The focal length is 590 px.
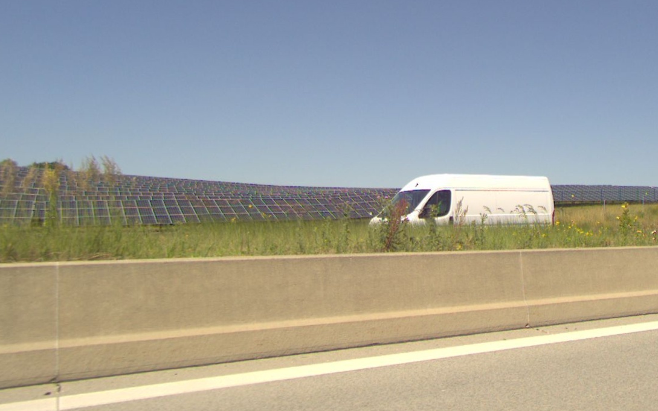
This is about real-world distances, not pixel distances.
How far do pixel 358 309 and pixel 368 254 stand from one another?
1.87 ft

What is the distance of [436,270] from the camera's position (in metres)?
6.64

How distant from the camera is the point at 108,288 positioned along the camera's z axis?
5324 millimetres

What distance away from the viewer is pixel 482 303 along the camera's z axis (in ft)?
22.3

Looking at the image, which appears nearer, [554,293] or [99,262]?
[99,262]

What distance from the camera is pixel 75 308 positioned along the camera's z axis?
5.19 metres

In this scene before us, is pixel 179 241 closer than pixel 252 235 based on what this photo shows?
Yes

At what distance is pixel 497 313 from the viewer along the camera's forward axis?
6.86 metres

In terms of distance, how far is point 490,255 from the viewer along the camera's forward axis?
22.9 feet

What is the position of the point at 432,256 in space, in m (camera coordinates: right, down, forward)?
(1.19, 0.56, 6.66)

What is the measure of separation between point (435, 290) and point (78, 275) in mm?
3553

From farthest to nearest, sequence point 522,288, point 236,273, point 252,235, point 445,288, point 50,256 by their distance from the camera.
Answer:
1. point 252,235
2. point 522,288
3. point 445,288
4. point 236,273
5. point 50,256

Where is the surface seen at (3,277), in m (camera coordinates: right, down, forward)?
(-2.53, 0.54, 5.04)

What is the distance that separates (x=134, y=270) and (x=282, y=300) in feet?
4.43

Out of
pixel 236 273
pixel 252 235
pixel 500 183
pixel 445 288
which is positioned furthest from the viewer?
pixel 500 183

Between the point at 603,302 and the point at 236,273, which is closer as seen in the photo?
the point at 236,273

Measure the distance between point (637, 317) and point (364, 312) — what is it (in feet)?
12.1

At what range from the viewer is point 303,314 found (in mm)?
5902

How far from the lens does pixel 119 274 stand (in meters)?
5.36

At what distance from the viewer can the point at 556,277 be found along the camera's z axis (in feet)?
24.1

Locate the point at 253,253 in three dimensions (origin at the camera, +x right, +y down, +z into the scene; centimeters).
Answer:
(-70, 44, 583)

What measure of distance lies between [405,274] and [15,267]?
11.8 feet

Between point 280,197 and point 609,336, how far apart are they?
4698 mm
